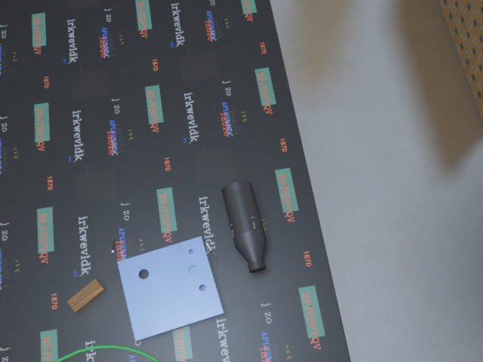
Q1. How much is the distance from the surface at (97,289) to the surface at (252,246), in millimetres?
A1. about 281 millimeters

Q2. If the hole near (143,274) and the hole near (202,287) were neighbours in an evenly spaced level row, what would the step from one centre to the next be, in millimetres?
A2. about 107 millimeters

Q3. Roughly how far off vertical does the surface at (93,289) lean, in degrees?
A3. about 90 deg

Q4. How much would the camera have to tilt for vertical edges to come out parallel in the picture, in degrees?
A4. about 69 deg

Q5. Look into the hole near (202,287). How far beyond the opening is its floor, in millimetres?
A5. about 14 millimeters

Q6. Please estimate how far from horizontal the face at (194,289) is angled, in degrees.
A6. about 0 deg

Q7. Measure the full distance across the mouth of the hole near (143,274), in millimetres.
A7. about 18 millimeters

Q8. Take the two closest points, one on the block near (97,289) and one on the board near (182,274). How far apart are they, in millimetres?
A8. about 33 millimeters

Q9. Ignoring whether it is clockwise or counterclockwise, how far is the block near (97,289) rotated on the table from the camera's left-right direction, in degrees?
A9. about 41 deg

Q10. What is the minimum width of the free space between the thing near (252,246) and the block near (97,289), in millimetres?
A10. about 241 millimeters

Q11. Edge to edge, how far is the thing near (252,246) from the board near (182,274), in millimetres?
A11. about 52 millimeters

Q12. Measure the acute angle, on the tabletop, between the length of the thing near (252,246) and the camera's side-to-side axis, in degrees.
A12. about 76 deg

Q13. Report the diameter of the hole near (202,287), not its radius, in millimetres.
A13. about 12 millimeters

